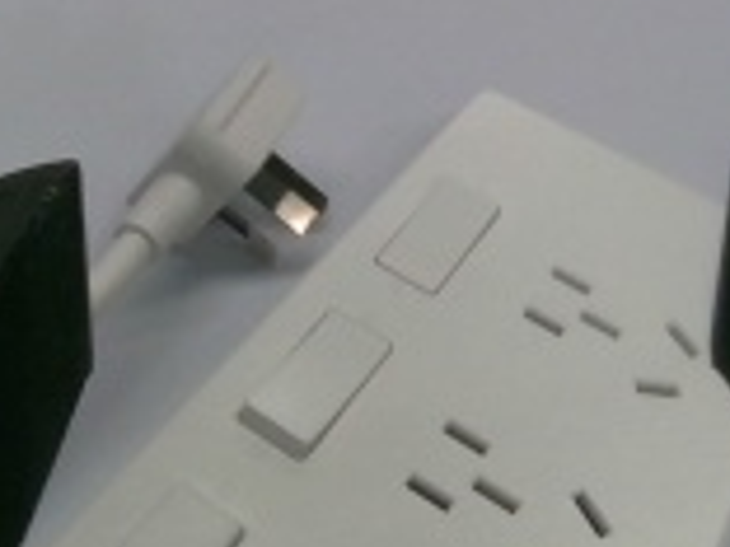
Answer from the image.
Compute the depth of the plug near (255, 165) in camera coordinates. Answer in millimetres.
205mm
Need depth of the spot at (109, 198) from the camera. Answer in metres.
0.232m
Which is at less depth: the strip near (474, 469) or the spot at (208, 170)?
The strip near (474, 469)
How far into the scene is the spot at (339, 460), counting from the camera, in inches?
6.8in
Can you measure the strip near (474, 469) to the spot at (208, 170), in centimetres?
7.8cm
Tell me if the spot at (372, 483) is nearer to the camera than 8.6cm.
No
